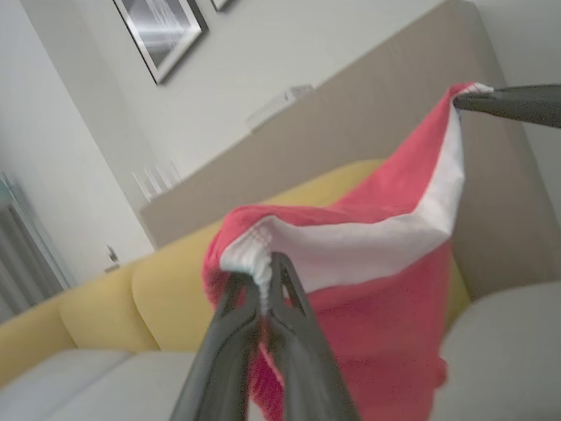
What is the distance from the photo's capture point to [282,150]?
1.06m

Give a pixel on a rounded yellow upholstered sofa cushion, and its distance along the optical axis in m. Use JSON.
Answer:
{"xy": [149, 286], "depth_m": 1.269}

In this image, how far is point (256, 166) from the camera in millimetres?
1150

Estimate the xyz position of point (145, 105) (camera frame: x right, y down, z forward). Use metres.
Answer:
(-0.695, -0.539, 1.799)

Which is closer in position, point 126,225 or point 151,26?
point 151,26

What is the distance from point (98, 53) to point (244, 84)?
99.0cm

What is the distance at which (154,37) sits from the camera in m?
1.53

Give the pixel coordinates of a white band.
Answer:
(376,250)

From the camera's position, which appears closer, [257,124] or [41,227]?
[257,124]

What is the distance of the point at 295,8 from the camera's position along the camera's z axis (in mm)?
1168

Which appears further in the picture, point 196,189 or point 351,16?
point 196,189

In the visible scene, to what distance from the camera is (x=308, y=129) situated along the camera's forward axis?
0.99 meters

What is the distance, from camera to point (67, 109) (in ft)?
5.69

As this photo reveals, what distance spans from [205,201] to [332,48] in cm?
69.6

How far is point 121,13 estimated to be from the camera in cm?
160.7

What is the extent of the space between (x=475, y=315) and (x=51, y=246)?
3186 mm

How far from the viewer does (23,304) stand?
2.84 metres

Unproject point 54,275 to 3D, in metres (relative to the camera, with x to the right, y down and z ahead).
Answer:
(-2.114, 0.604, 3.098)

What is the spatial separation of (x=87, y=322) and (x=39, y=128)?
1.20m
